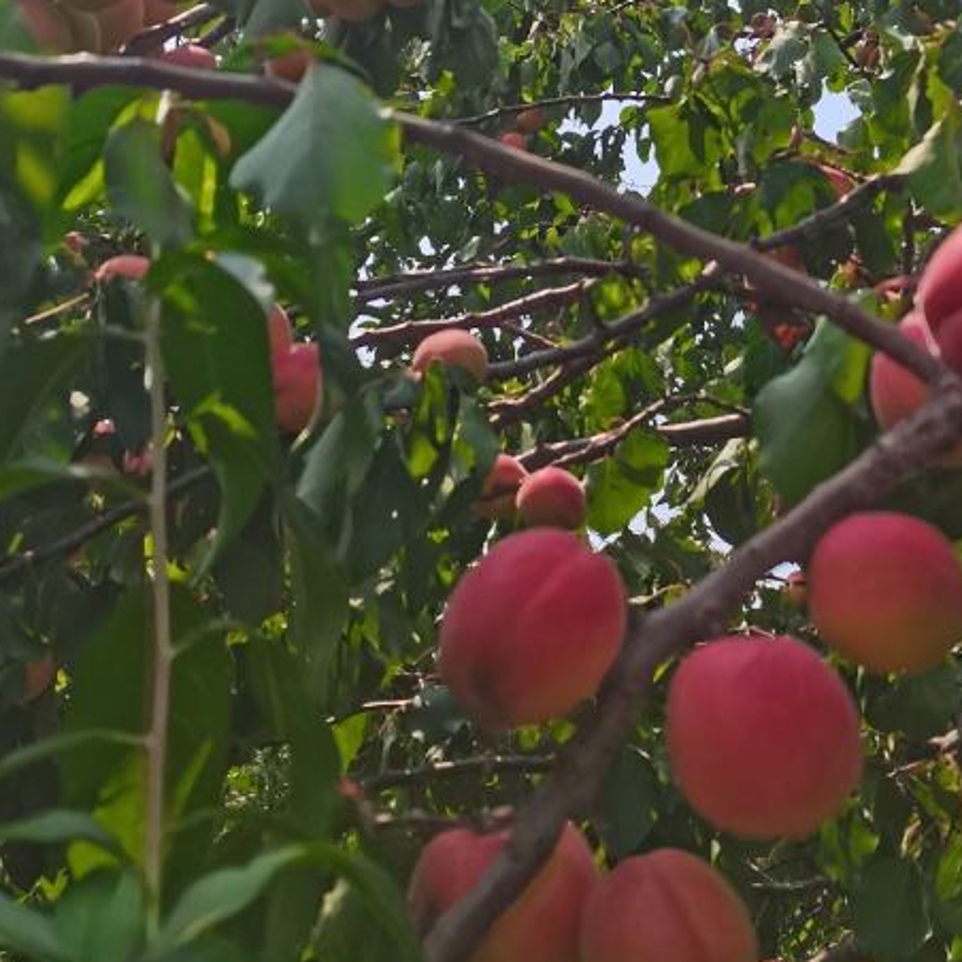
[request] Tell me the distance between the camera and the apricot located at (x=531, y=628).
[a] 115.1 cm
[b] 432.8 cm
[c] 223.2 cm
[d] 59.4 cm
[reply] d
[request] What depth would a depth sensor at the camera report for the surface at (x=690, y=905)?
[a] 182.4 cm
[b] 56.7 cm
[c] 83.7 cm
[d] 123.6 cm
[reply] b
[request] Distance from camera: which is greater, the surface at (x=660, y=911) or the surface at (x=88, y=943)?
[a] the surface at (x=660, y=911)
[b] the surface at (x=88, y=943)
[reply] a
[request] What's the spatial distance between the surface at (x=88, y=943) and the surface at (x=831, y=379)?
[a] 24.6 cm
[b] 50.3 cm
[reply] a
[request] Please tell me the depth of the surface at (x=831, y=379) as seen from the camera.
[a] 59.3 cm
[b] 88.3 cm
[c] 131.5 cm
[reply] a
